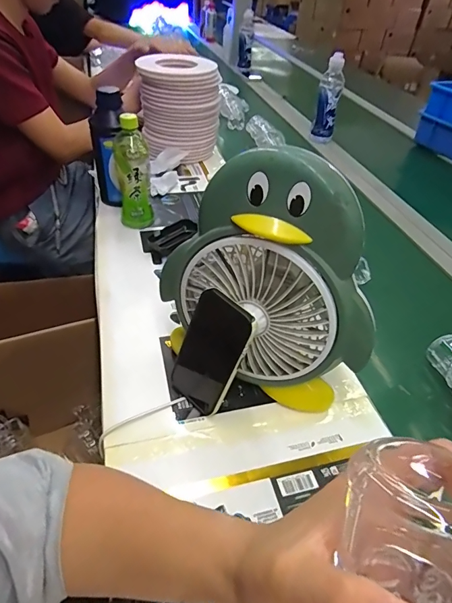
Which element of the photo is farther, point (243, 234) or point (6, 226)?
point (6, 226)

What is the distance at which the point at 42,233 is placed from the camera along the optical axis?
109.3 cm

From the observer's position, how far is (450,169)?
1.22 metres

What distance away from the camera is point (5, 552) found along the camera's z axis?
240mm

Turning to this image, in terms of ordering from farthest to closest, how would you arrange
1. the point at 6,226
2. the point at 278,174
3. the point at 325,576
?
the point at 6,226
the point at 278,174
the point at 325,576

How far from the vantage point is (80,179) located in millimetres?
1220

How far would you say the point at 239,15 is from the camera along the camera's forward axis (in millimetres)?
1680

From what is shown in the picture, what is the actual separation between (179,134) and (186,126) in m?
0.03

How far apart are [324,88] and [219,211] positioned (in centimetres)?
94.8

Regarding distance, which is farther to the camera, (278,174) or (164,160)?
(164,160)

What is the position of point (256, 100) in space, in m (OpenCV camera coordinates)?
(0.125, -0.838, 1.650)

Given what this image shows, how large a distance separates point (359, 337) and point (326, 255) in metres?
0.10

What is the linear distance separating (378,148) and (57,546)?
148.8cm

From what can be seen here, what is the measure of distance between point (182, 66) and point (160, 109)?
0.11 m

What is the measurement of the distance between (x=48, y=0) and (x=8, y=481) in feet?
3.69

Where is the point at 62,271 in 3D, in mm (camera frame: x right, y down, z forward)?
(-507, -93, 1231)

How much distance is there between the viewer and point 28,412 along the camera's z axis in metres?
0.83

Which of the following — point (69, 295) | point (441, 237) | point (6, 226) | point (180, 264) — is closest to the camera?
point (180, 264)

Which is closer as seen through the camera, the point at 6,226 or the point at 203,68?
the point at 203,68

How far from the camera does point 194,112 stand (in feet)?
3.30

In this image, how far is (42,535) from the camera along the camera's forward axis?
272 mm

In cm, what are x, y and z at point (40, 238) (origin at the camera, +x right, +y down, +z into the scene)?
(-51.4, -17.5, 110.1)

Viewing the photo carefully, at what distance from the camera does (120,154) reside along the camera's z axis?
2.319 feet
